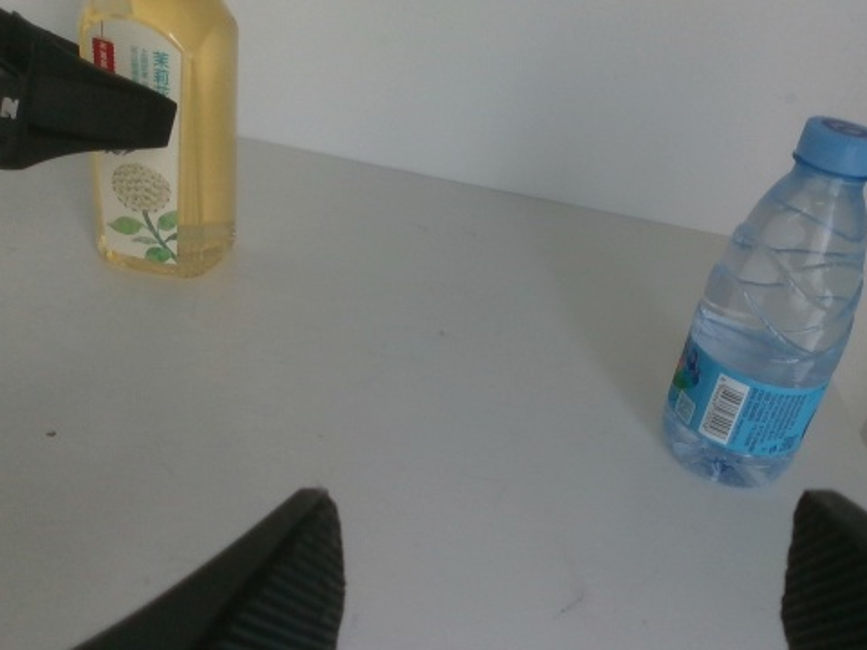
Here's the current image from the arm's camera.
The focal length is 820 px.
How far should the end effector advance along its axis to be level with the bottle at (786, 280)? About 22.7 cm.
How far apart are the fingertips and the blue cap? About 24.8 cm.
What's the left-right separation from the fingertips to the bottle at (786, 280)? 10.1 cm to the right.
